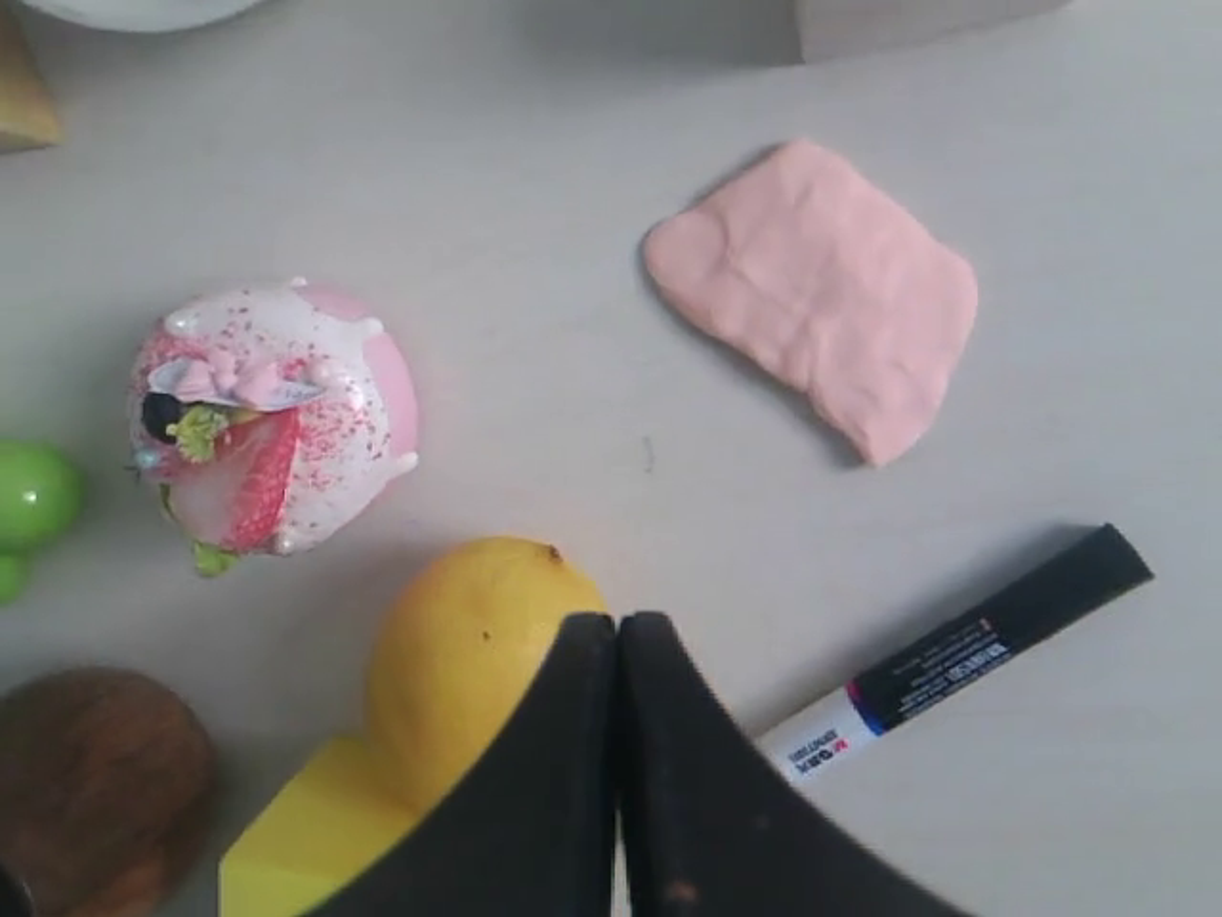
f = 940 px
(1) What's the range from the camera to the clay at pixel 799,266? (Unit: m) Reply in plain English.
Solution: The clay at pixel 799,266 appears at a camera distance of 0.228 m.
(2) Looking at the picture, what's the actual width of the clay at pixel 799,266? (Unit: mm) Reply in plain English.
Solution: The real-world width of the clay at pixel 799,266 is close to 49 mm.
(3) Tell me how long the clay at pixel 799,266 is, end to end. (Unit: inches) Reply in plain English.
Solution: A ruler laid along the clay at pixel 799,266 would read about 2.9 in.
